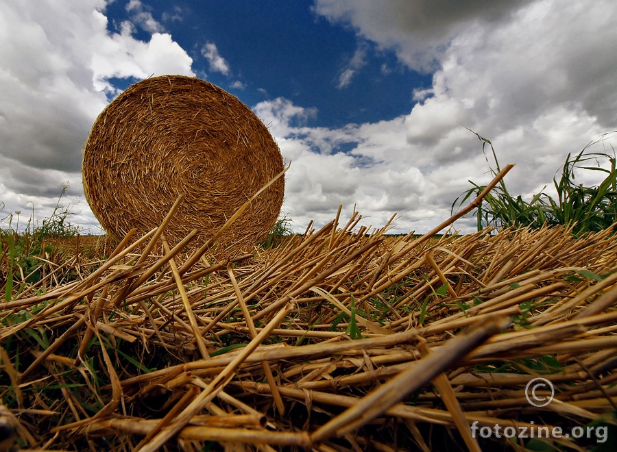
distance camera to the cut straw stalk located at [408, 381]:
22.0 centimetres
